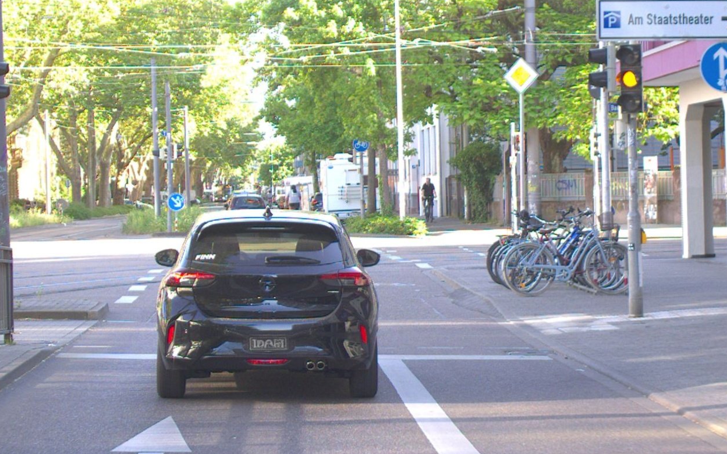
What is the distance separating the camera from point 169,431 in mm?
13419

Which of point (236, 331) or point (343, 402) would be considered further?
point (343, 402)

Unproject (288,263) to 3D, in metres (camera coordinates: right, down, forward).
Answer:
(-0.54, 0.26, 14.49)

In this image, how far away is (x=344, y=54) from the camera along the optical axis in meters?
66.9

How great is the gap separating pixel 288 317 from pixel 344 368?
1.89 ft

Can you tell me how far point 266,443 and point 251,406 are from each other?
7.76 feet

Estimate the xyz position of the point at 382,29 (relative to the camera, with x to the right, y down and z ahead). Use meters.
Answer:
(0.63, -6.57, 66.64)

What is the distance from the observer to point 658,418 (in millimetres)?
14327

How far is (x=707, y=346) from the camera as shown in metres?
19.9

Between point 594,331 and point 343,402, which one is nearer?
point 343,402

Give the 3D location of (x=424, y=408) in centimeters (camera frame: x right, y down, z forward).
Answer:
(45, 134, 1489)

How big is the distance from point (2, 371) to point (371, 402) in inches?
140

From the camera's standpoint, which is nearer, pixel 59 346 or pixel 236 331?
pixel 236 331

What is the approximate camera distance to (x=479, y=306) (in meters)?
27.5

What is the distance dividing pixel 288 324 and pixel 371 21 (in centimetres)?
5284

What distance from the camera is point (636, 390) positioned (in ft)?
53.8

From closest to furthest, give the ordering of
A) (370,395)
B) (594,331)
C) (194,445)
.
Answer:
(194,445), (370,395), (594,331)

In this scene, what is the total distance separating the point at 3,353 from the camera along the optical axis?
1845 cm

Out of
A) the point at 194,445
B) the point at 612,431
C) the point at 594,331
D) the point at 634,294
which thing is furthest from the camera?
the point at 634,294

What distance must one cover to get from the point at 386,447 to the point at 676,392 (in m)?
3.98

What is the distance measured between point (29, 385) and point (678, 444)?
598 centimetres

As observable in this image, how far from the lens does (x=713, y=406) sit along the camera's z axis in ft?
48.4

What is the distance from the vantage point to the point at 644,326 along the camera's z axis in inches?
910
